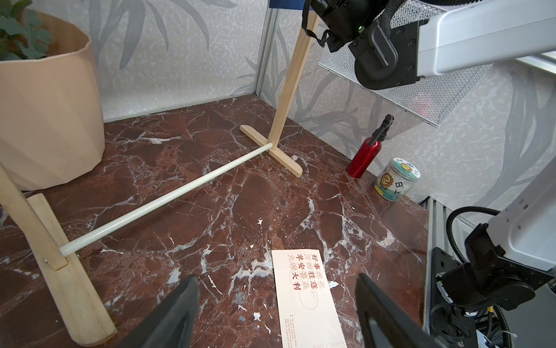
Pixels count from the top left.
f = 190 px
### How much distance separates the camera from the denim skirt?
no denim skirt in this image

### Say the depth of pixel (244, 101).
approximately 712 mm

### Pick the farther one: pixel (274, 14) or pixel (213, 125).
pixel (274, 14)

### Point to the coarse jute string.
no coarse jute string in view

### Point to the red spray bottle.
(365, 154)

